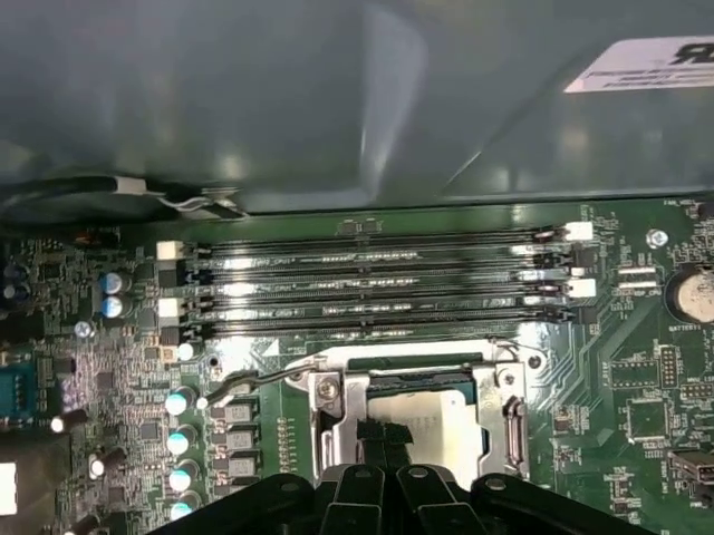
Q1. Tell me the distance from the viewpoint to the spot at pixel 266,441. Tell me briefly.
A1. About 17.5 centimetres from the camera.

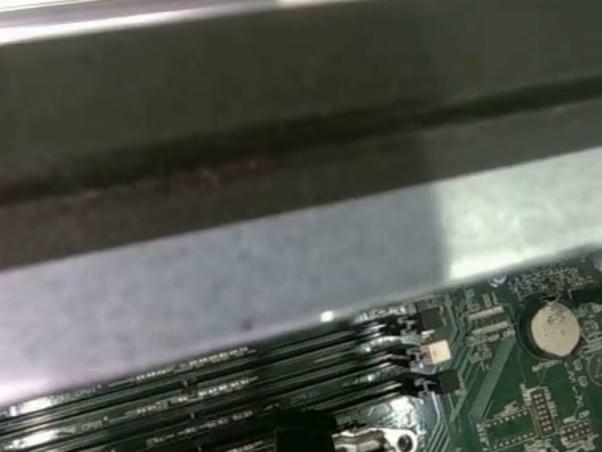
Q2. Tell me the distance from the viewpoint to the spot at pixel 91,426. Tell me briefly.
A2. About 15.9 centimetres from the camera.

